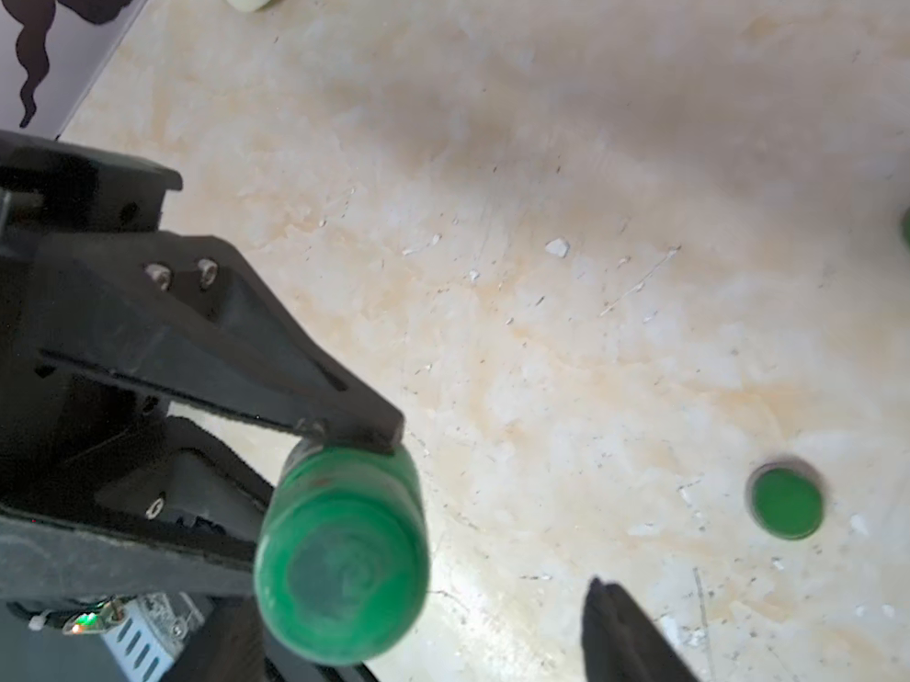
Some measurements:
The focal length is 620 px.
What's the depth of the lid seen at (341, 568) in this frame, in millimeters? The depth is 117 mm.
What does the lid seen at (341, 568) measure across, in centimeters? Looks like 3.3 cm.
